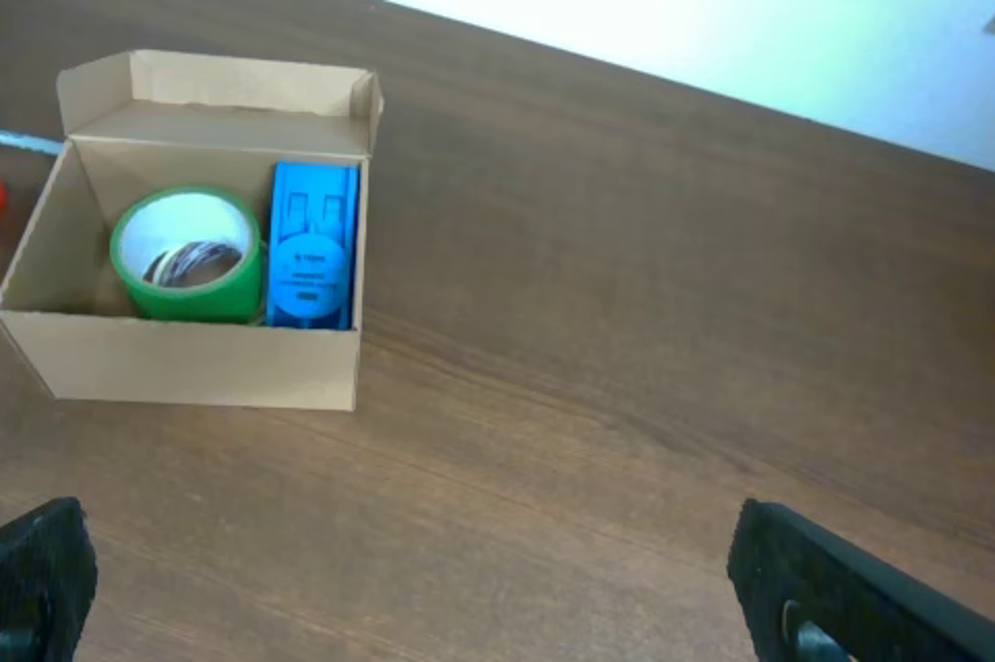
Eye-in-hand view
Scanning the camera image from right to left, does the green tape roll show up later than the gripper? Format: JSON
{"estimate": "yes"}

Hand placement for shoving the green tape roll away from the gripper: left or right side of it, from the camera's view? Format: JSON
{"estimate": "right"}

Were the photo reflected across its vertical midline, where would the blue case at pixel (315, 189) end up, right or left? Format: JSON
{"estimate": "right"}

